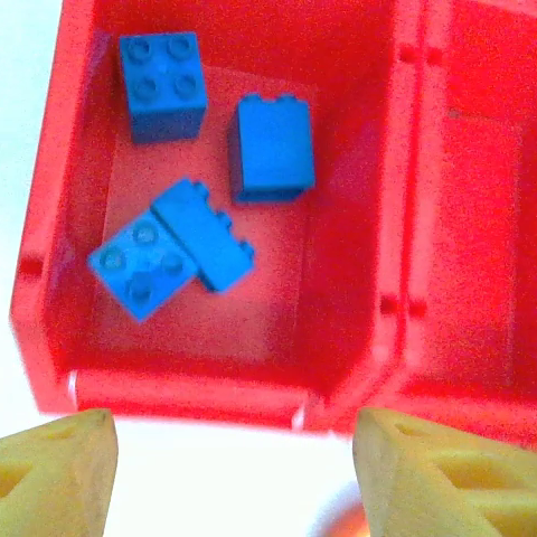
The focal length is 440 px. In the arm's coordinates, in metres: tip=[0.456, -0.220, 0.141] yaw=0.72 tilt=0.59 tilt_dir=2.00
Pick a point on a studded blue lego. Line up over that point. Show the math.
Studded blue lego: pixel (163, 77)
Going straight down, the gripper lands at: (197, 382)
Error right in the image ≈ -0.014 m
Error up in the image ≈ 0.121 m
Image right, in the arm's axes = (cos(yaw), sin(yaw)) = (cos(0.72), sin(0.72)) = (0.752, 0.659)
Image up, in the arm's axes = (-sin(yaw), cos(yaw)) = (-0.659, 0.752)
Move = error right · image right + error up · image up = -0.014 · (0.752, 0.659) + 0.121 · (-0.659, 0.752) = (-0.090, 0.082) m
Target = tip + move = (0.456, -0.220) + (-0.090, 0.082) = (0.366, -0.138) m
Length of the move = √((-0.090)² + 0.082²) = 0.122 m
Lined up before the move (within 0.02 m)? 0.122 ≥ 0.02, so no
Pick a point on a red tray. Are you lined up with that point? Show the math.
Red tray: pixel (417, 288)
Going straight down, the gripper lands at: (197, 382)
Error right in the image ≈ 0.069 m
Error up in the image ≈ 0.034 m
Image right, in the arm's axes = (cos(yaw), sin(yaw)) = (cos(0.72), sin(0.72)) = (0.752, 0.659)
Image up, in the arm's axes = (-sin(yaw), cos(yaw)) = (-0.659, 0.752)
Move = error right · image right + error up · image up = 0.069 · (0.752, 0.659) + 0.034 · (-0.659, 0.752) = (0.029, 0.071) m
Target = tip + move = (0.456, -0.220) + (0.029, 0.071) = (0.485, -0.149) m
Length of the move = √(0.029² + 0.071²) = 0.077 m
Lined up (within 0.02 m)? 0.077 ≥ 0.02, so no
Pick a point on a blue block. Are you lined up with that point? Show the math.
Blue block: pixel (270, 131)
Going straight down, the gripper lands at: (197, 382)
Error right in the image ≈ 0.032 m
Error up in the image ≈ 0.103 m
Image right, in the arm's axes = (cos(yaw), sin(yaw)) = (cos(0.72), sin(0.72)) = (0.752, 0.659)
Image up, in the arm's axes = (-sin(yaw), cos(yaw)) = (-0.659, 0.752)
Move = error right · image right + error up · image up = 0.032 · (0.752, 0.659) + 0.103 · (-0.659, 0.752) = (-0.044, 0.099) m
Target = tip + move = (0.456, -0.220) + (-0.044, 0.099) = (0.412, -0.121) m
Length of the move = √((-0.044)² + 0.099²) = 0.108 m
Lined up (within 0.02 m)? 0.108 ≥ 0.02, so no
